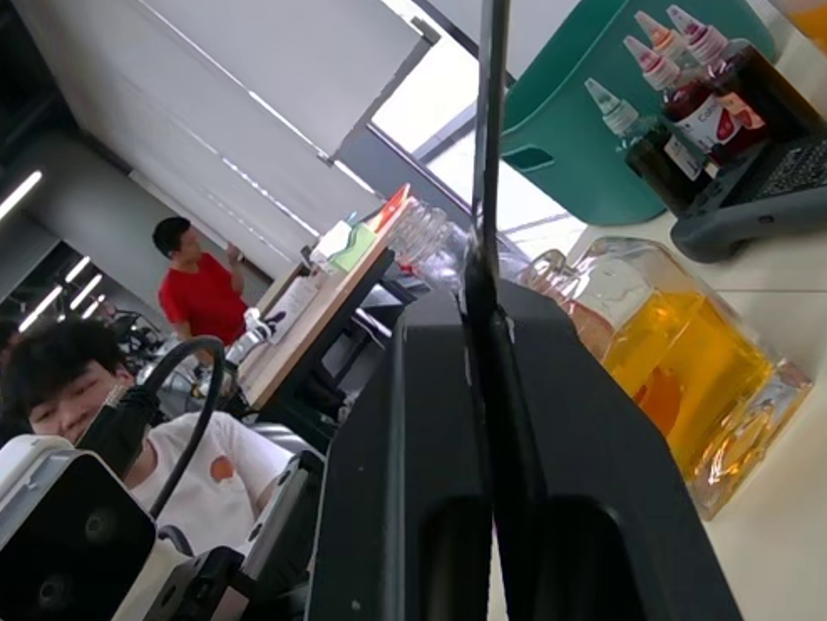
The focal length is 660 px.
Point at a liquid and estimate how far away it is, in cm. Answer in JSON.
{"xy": [685, 364], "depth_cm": 31.3}
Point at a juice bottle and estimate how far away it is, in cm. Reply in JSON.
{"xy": [749, 86], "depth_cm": 43.5}
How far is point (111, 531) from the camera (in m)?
0.170
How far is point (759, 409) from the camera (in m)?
0.319
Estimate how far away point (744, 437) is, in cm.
31.8
